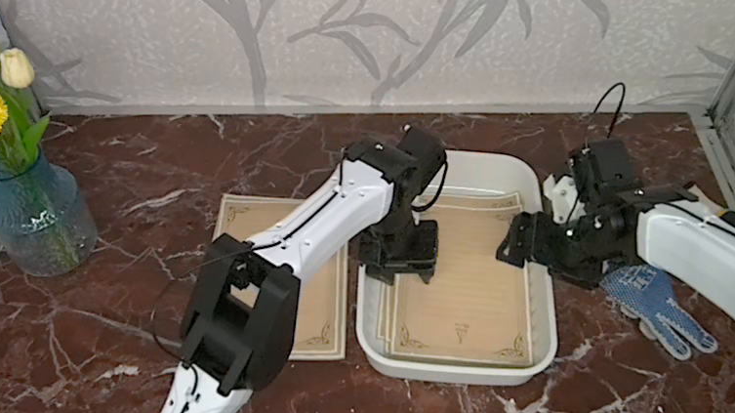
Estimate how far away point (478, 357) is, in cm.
94.1
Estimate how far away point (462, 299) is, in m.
0.99
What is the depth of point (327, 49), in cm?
118.1
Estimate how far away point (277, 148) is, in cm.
118.6
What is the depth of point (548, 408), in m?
0.91
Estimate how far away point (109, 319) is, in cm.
98.5
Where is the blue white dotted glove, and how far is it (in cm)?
(639, 293), 99.0 cm
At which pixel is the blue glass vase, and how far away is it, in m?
(40, 221), 0.946 m
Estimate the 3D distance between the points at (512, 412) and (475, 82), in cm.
56.5
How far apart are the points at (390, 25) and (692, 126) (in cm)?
55.0
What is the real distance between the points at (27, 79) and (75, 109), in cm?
42.2
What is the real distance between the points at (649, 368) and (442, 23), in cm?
58.8
